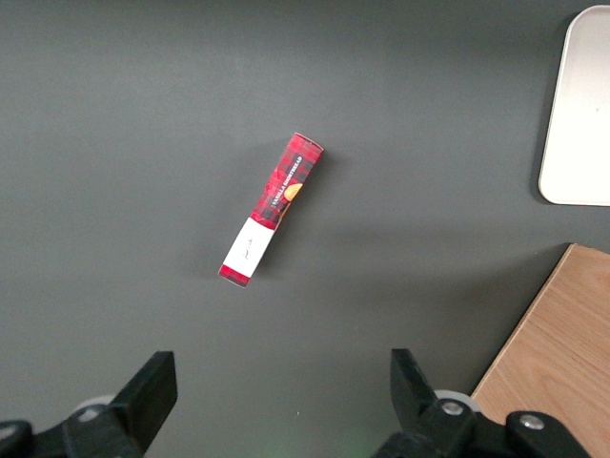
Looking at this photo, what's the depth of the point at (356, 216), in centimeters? Maybe 55.2 cm.
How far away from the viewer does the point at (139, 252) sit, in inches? I'd say 22.1 in.
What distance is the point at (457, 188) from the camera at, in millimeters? Approximately 542 mm.
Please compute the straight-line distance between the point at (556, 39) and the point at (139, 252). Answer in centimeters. Somewhere around 65.9 cm.
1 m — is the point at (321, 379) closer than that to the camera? yep
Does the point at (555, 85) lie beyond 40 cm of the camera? yep
